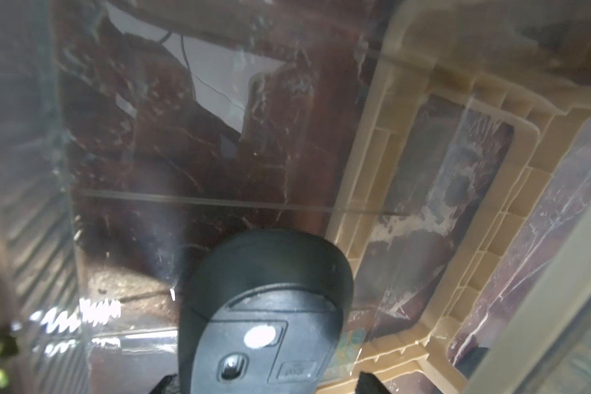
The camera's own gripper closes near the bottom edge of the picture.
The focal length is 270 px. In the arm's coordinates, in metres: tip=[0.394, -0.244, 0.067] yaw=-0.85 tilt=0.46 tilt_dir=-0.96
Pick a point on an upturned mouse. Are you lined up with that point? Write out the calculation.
Upturned mouse: pixel (263, 326)
Spot straight below the gripper: (264, 376)
Gap right in the image ≈ 0.000 m
Gap up in the image ≈ 0.023 m
Image right, in the arm's axes = (cos(yaw), sin(yaw)) = (cos(-0.85), sin(-0.85)) = (0.660, -0.751)
Image up, in the arm's axes = (-sin(yaw), cos(yaw)) = (0.751, 0.660)
Move = gap right · image right + gap up · image up = 0.000 · (0.660, -0.751) + 0.023 · (0.751, 0.660) = (0.017, 0.015) m
Target = tip + move = (0.394, -0.244) + (0.017, 0.015) = (0.411, -0.229) m
Length of the move = √(0.017² + 0.015²) = 0.023 m
Lined up (within 0.02 m)? 0.023 ≥ 0.02, so no
